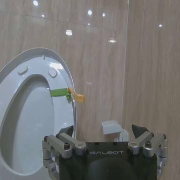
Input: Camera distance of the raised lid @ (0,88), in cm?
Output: Approximately 54.2 cm.
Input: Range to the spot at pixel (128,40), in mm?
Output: Somewhere near 840 mm.
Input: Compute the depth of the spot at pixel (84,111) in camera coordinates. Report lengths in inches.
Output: Maybe 31.5 in.
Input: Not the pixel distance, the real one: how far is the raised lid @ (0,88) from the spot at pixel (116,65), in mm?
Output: Roughly 639 mm.
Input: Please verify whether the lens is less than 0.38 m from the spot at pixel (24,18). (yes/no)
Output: No.
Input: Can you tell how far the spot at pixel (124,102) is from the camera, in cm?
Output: Roughly 79.7 cm from the viewpoint.
